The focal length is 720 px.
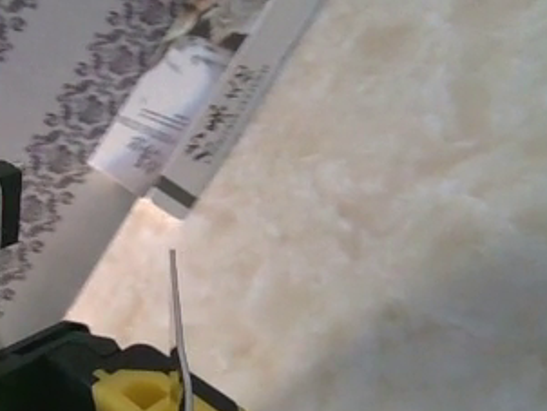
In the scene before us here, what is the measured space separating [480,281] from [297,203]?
169 millimetres

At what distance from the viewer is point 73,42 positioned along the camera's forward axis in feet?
2.300

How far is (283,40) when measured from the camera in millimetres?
622

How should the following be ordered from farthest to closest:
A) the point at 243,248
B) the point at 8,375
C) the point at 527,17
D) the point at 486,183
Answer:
the point at 243,248 > the point at 527,17 > the point at 486,183 > the point at 8,375

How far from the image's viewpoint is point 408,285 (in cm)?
40.1

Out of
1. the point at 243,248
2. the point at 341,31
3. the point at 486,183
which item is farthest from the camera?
the point at 341,31

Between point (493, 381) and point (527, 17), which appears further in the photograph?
point (527, 17)

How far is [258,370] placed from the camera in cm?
44.9

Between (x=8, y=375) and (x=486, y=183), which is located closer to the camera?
(x=8, y=375)

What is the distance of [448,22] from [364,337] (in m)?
0.223

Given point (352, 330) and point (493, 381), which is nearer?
point (493, 381)

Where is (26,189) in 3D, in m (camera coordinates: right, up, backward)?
(-0.251, 0.017, -0.704)

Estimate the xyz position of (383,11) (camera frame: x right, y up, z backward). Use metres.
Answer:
(0.079, 0.143, -0.557)

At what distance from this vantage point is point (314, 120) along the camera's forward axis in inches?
21.59

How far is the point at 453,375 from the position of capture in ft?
1.153

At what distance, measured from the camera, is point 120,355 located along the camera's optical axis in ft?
0.633

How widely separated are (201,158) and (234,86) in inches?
2.60

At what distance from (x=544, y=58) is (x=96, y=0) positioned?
1.473 ft

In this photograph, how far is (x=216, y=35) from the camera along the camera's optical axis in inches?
25.83

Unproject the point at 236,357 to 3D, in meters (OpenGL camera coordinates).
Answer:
(-0.025, -0.102, -0.472)

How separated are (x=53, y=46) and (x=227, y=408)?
1.933 ft

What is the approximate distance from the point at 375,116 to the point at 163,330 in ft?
0.736

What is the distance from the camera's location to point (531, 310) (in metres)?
0.343
